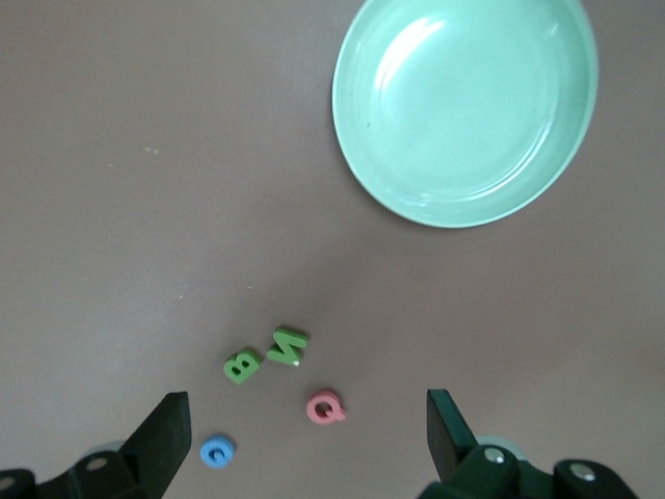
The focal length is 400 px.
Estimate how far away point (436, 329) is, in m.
0.378
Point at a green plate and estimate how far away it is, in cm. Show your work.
Position in the image: (467, 109)
Edge pixels: (333, 114), (591, 114)
Size in the image = 591 − 333 = 258 px
Actual size ≈ 19.8 cm
Depth = focal length × actual size / size in the image = 400 × 19.8 / 258 = 30.7 cm
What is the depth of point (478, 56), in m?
0.314
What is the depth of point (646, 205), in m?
0.349
